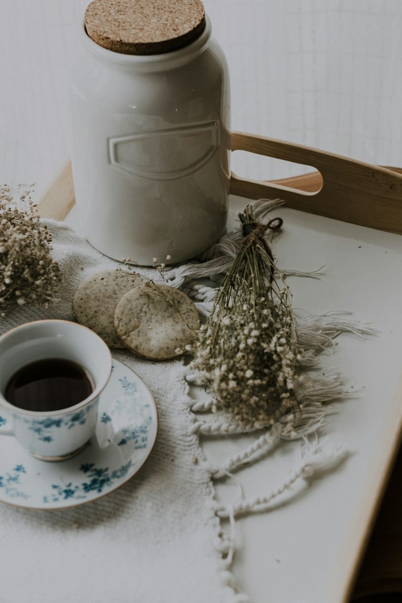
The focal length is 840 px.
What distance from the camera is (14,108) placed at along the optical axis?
1596 millimetres

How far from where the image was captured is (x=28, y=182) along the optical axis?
1738 millimetres

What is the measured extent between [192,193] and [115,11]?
0.68ft

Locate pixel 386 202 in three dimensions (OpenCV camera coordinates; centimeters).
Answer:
(23, -12, 104)

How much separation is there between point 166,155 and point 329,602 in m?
0.46

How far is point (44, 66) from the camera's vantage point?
4.87 feet

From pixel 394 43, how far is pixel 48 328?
3.50ft

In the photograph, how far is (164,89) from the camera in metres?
0.83

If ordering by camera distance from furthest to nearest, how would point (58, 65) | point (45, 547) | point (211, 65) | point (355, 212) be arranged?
point (58, 65) > point (355, 212) > point (211, 65) > point (45, 547)

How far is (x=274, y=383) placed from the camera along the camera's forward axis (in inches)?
32.0

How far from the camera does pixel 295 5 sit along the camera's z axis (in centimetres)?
149

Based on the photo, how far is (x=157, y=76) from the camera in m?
0.83

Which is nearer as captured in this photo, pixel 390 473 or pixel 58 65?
pixel 390 473

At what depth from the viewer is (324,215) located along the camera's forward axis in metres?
1.08

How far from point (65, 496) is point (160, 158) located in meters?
0.35

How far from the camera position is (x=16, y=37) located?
1.45 meters

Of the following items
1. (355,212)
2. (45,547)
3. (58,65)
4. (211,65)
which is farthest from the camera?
(58,65)

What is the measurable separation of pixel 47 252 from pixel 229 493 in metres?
0.31

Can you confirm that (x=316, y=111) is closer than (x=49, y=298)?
No

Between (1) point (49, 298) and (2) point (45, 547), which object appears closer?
(2) point (45, 547)

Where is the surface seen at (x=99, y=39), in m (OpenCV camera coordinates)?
(-0.10, -0.26, 0.84)

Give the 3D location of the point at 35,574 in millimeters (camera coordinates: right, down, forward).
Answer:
(-133, 221, 687)

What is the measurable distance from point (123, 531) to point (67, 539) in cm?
5
